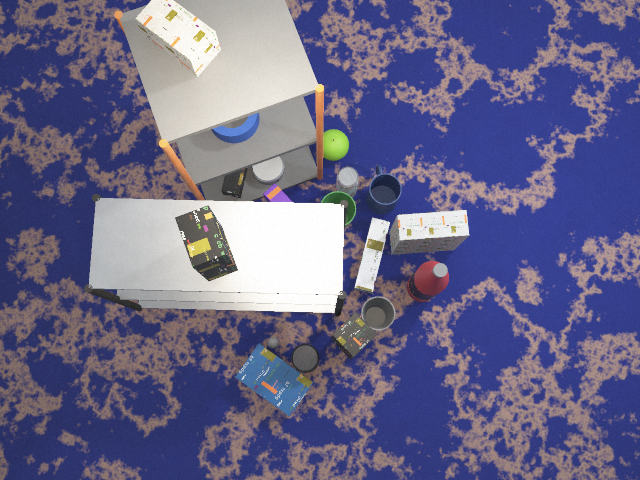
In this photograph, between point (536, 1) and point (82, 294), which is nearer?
point (82, 294)

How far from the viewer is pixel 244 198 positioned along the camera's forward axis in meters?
1.907

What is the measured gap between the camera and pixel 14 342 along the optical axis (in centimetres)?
185.4

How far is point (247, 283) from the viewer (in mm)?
1461

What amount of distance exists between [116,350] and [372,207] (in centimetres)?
73.6

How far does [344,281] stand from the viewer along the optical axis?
188.1cm

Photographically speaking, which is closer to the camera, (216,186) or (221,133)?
(221,133)

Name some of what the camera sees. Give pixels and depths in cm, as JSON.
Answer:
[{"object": "bottle", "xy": [428, 281], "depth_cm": 165.5}, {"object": "box", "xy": [428, 232], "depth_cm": 170.0}]

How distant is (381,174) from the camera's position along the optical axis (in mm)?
1819

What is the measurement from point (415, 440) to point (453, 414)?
11.3cm

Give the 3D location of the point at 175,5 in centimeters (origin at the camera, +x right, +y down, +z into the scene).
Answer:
(-25.2, -40.8, 128.8)

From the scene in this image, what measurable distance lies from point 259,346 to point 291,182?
1.416ft

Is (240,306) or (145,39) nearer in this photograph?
(145,39)

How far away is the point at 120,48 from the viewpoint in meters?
1.998

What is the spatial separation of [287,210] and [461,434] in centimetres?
74.9

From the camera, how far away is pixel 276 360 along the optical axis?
1.781 m

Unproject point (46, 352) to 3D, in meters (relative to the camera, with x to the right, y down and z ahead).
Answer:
(-0.684, 0.281, 1.849)

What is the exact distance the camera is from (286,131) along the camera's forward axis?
1632mm
